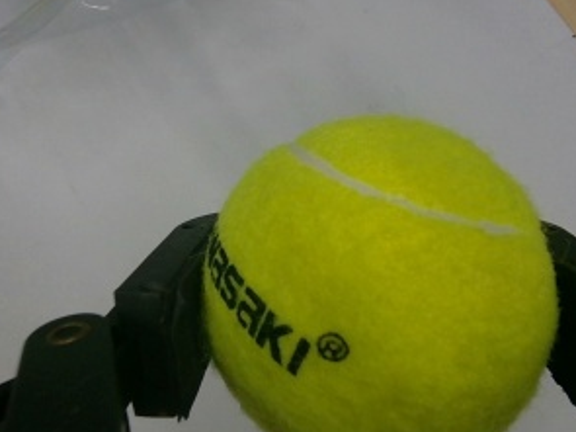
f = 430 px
[INFO] camera range to the yellow tennis ball seen at x=381, y=284: 60 mm
[INFO] estimated depth of the spot at pixel x=293, y=266: 65 mm
[INFO] d_depth(the spot at pixel x=159, y=161, the spot at pixel x=342, y=216): 160 mm
[INFO] the spot at pixel x=354, y=241 depth (from camera): 62 mm
[INFO] the spot at pixel x=334, y=8 vs the spot at pixel x=82, y=245 closest: the spot at pixel x=82, y=245
